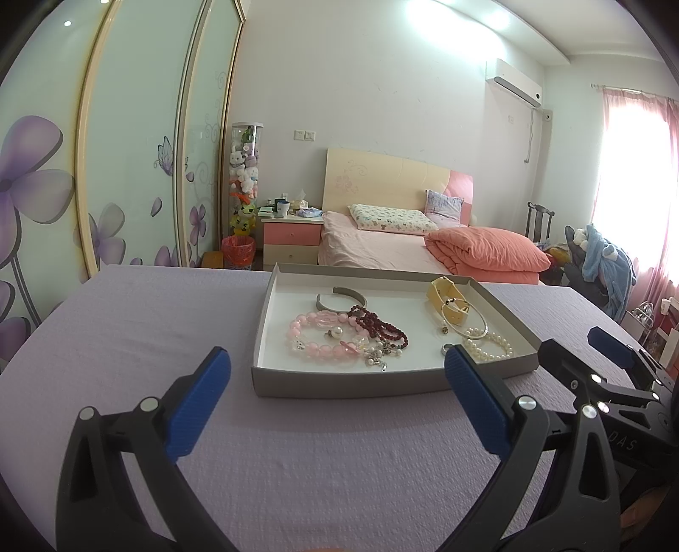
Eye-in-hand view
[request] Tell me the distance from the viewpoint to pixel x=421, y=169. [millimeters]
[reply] roughly 2157 mm
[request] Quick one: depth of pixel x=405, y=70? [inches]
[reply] roughly 70 in
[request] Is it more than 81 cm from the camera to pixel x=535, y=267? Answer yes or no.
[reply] yes
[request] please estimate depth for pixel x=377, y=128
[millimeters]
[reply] roughly 2004 mm
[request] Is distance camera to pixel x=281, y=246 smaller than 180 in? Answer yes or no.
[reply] yes
